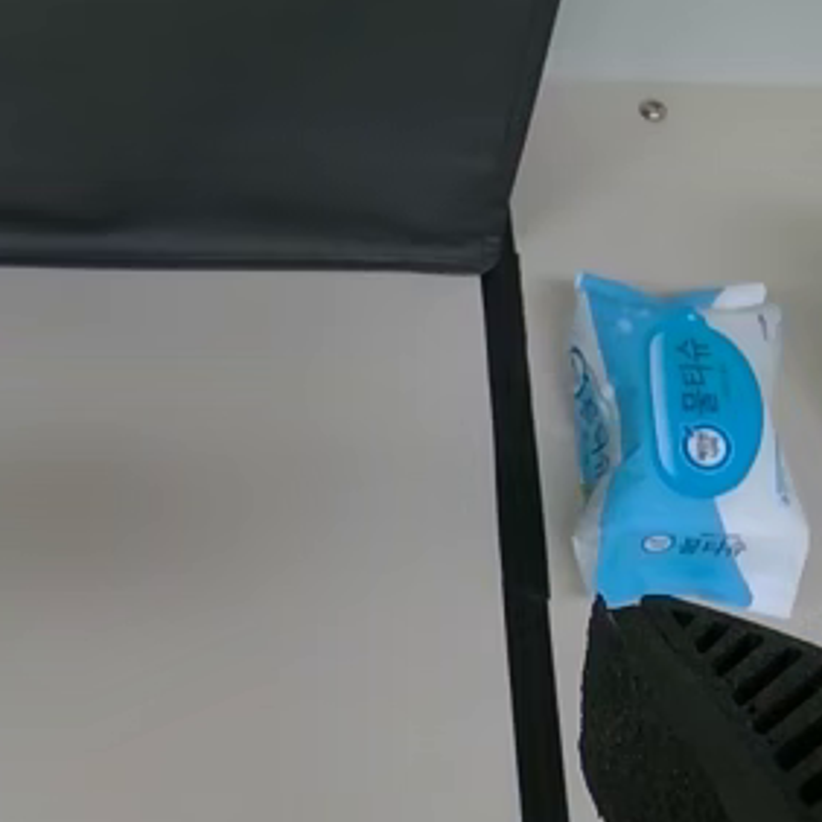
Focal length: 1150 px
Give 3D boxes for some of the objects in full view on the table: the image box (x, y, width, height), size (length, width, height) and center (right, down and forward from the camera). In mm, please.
blue wet wipes pack: [571, 277, 236, 341]; [136, 85, 58]; [107, 15, 491] mm

